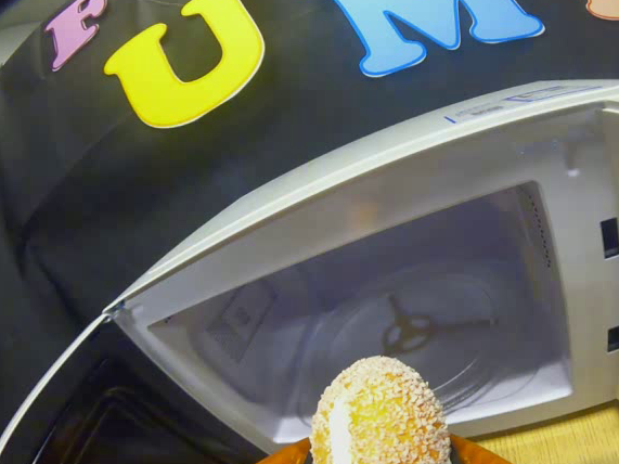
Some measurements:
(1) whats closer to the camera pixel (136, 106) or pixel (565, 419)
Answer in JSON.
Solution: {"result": "pixel (565, 419)"}
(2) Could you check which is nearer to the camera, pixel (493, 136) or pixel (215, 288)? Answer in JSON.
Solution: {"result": "pixel (493, 136)"}
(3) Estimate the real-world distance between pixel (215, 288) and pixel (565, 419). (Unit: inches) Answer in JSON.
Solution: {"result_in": 10.7}
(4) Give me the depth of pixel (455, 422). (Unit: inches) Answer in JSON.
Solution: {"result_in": 7.5}
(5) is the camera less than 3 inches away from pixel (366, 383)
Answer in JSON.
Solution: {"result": false}
